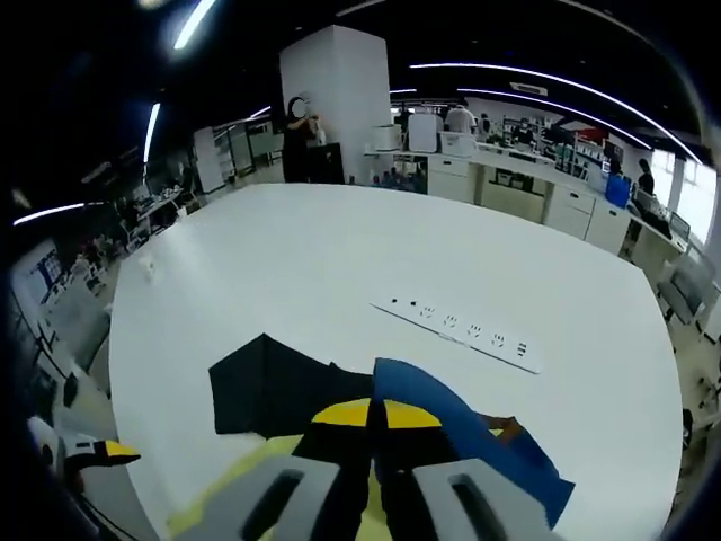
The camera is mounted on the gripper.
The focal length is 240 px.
Q: Camera-wise, the white power strip at x=456, y=334 or the spot at pixel x=283, y=239, which is closer? Reply in plain English.
A: That would be the white power strip at x=456, y=334.
Q: Find the depth of the spot at pixel x=486, y=122. Reply in plain English.
A: It's about 379.4 centimetres away.
Q: What's the range from the camera to the spot at pixel x=215, y=161? Reply in plain English.
A: Depth: 437.0 centimetres.
Q: Tell me the distance from the viewpoint to the spot at pixel x=327, y=103. Reply in plain English.
A: Its depth is about 202.5 centimetres.
Q: I'm trying to figure out if the spot at pixel x=544, y=218 or the spot at pixel x=193, y=263 is closer to the camera. Which? Reply in plain English.
A: I'd say the spot at pixel x=193, y=263.
